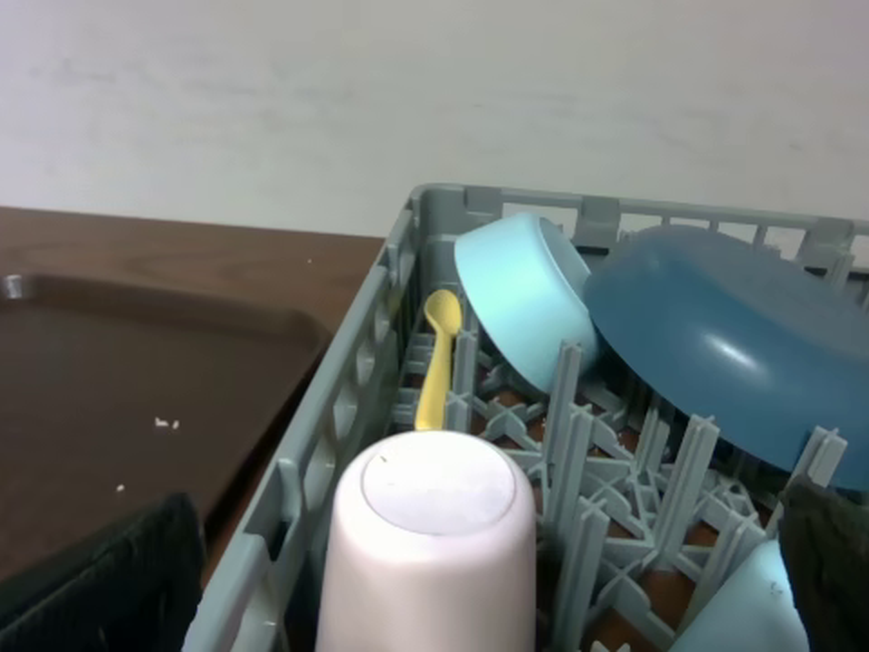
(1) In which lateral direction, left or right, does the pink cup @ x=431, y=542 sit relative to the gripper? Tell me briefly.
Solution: Left, I think.
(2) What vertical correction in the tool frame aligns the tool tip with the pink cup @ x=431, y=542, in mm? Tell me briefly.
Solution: Around 40 mm down, I think.
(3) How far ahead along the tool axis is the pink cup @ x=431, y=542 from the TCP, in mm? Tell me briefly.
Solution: The pink cup @ x=431, y=542 is 39 mm ahead.
